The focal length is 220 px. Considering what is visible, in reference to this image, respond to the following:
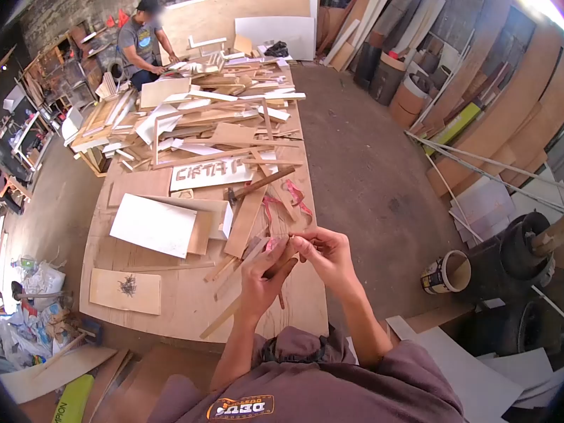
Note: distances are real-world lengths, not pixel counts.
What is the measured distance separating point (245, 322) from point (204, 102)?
1151 millimetres

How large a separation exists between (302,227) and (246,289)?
558mm

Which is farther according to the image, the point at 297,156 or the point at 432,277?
the point at 432,277

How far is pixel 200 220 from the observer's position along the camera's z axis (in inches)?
33.25

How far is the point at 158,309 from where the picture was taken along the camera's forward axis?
704mm

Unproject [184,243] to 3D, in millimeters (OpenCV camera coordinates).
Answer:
(-390, 131, 798)

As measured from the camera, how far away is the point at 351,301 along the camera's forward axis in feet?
1.05

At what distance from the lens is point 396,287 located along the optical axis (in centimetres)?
141.8

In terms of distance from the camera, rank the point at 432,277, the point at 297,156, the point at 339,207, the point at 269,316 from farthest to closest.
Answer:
the point at 339,207, the point at 432,277, the point at 297,156, the point at 269,316

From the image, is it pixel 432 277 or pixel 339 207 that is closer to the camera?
pixel 432 277

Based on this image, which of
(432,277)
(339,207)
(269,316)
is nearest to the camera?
(269,316)

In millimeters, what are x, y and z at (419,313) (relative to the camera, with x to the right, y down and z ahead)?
(988, 752, 1209)

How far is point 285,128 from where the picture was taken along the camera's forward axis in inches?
44.75

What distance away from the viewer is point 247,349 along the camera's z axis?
0.35 metres

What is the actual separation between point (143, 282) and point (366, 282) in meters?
1.45

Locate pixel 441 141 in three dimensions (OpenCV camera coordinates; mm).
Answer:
(1740, -744, 1801)

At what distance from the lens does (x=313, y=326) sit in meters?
0.72

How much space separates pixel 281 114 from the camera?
3.630 ft

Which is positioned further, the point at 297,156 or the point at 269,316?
the point at 297,156

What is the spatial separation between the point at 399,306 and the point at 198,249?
141.8 centimetres

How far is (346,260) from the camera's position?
0.33 m

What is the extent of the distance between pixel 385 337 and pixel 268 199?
72.3cm

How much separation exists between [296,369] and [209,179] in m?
0.85
